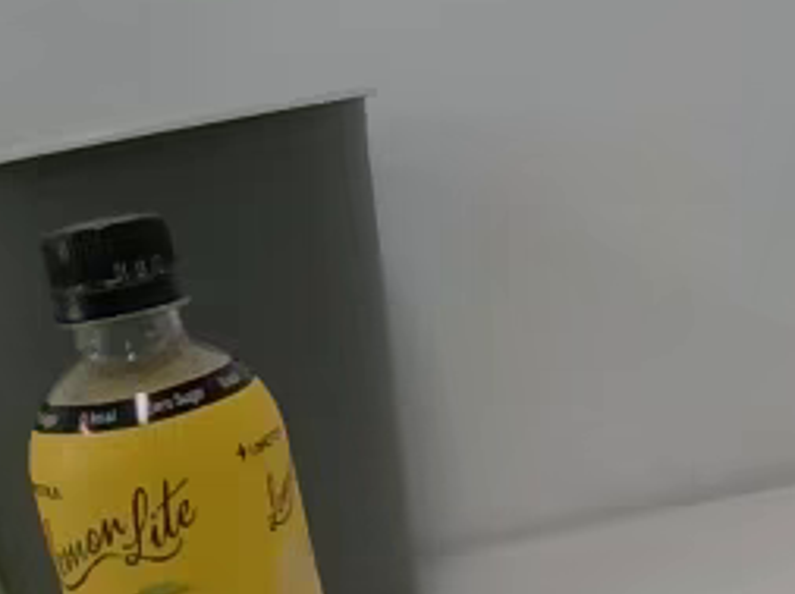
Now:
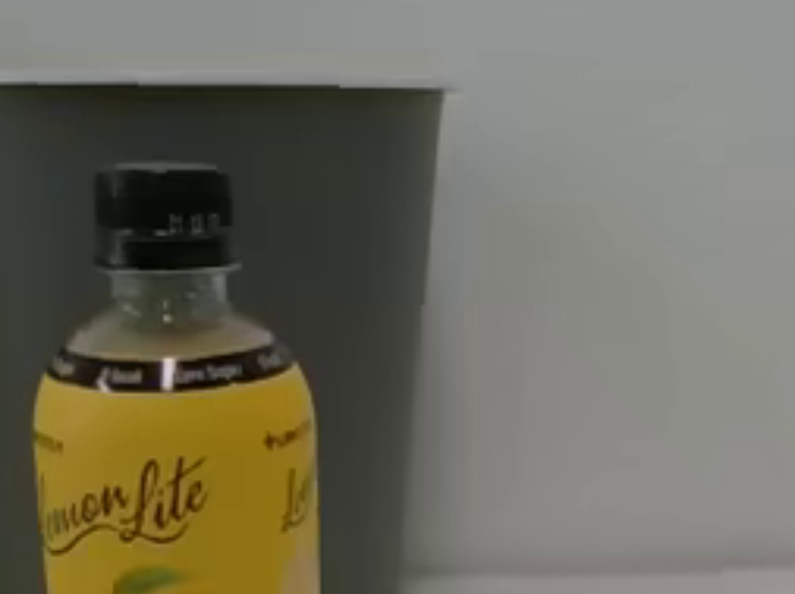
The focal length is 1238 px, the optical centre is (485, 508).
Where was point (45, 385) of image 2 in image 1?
[34, 439]
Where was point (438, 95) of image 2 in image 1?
[359, 103]
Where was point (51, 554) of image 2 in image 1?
[69, 590]
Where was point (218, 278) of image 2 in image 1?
[172, 313]
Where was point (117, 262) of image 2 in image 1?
[76, 316]
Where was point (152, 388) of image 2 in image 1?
[129, 423]
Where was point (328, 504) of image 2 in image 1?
[327, 503]
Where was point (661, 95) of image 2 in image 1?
[577, 59]
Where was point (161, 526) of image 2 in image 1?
[159, 546]
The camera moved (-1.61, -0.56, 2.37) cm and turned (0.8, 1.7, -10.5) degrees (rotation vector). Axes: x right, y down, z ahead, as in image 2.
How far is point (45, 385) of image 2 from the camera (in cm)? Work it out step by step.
In image 1: (34, 439)
Lens distortion: small
Corrected for the turn = (34, 439) rotated by (-0.8, -1.7, 10.5) degrees = (12, 370)
Disparity in x = 12 - 45 = -33 px
Pixels from centre = 12 - 485 = -473 px
Depth = (focal length * move right - pixels from centre * move ahead) / disparity = (1238 * (-1.61) - (-473) * 2.37) / (-33) = (-1993.18 - (-1121.01)) / (-33) = -872.17 / (-33) = 26.4 cm
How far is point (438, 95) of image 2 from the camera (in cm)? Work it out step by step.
In image 1: (359, 103)
Lens distortion: small
Corrected for the turn = (359, 103) rotated by (-0.8, -1.7, 10.5) degrees = (397, 101)
Disparity in x = 397 - 438 = -41 px
Pixels from centre = 397 - 485 = -88 px
Depth = (focal length * move right - pixels from centre * move ahead) / disparity = (1238 * (-1.61) - (-88) * 2.37) / (-41) = (-1993.18 - (-208.56)) / (-41) = -1784.62 / (-41) = 43.5 cm
